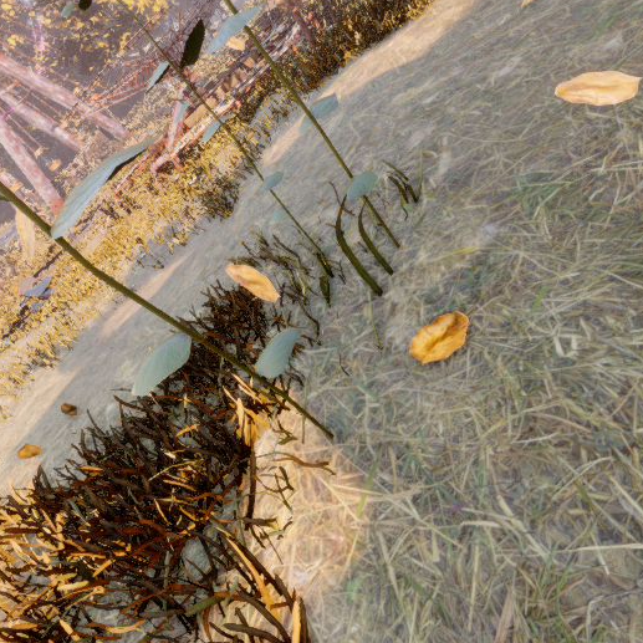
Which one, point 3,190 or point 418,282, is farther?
point 418,282

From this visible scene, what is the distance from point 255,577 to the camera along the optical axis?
1.75 metres

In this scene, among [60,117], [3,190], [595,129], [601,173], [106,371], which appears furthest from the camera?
[60,117]

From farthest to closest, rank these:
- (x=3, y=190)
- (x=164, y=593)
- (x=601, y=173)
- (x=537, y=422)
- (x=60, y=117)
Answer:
(x=60, y=117)
(x=601, y=173)
(x=164, y=593)
(x=537, y=422)
(x=3, y=190)

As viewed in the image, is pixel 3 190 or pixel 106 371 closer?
pixel 3 190

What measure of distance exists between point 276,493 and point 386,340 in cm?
110

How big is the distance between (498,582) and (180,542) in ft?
5.73

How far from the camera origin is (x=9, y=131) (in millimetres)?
38867

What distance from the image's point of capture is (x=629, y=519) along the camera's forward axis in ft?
4.69

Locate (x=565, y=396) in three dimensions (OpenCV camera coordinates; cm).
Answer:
(102, 31, 177)

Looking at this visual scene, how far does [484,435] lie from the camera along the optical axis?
6.07ft

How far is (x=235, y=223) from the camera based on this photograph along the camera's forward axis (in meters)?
6.33

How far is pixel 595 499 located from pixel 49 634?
310cm

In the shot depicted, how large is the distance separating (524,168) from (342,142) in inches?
123

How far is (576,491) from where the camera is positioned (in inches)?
61.0

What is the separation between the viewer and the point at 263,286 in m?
2.17

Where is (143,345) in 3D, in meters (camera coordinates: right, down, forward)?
(-2.37, 0.31, 5.13)

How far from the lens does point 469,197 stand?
2928 millimetres

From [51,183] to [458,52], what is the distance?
5245 centimetres

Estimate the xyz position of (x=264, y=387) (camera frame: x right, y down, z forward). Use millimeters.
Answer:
(-412, 459, 2799)

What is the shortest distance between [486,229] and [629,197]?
71 centimetres

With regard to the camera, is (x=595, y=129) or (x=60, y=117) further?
(x=60, y=117)

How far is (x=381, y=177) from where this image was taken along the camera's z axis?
3.95m
